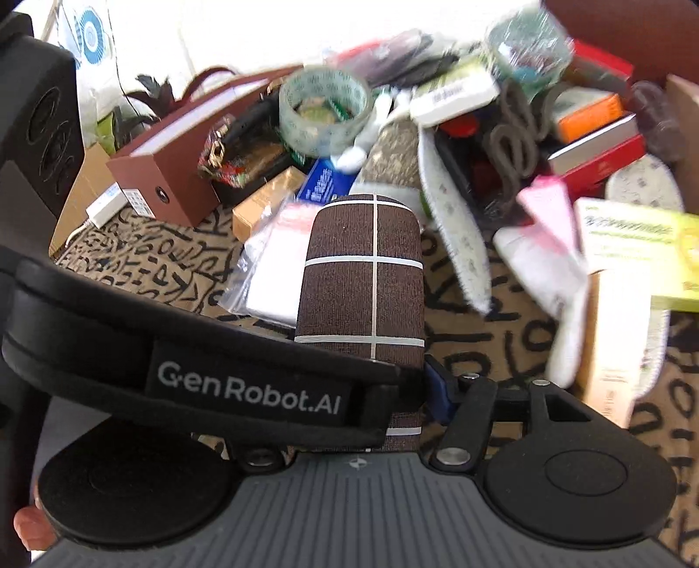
Find the distance between pixel x=479, y=441 and the camera.
6.2 centimetres

Give me the range from the camera to pixel x=577, y=353.
13.6 centimetres

Is pixel x=490, y=35 out past 30 centimetres from the camera? Answer yes or no.
no

For this image, is pixel x=313, y=145 less than 40 centimetres away from the camera? Answer yes or no.
yes

At what distance from the camera does pixel x=496, y=96 appear?
19.2 centimetres

How far is pixel x=439, y=119 from me, looking through this camera?
20.2 centimetres

Tell me the distance from the camera to pixel x=302, y=23.
37.6 centimetres

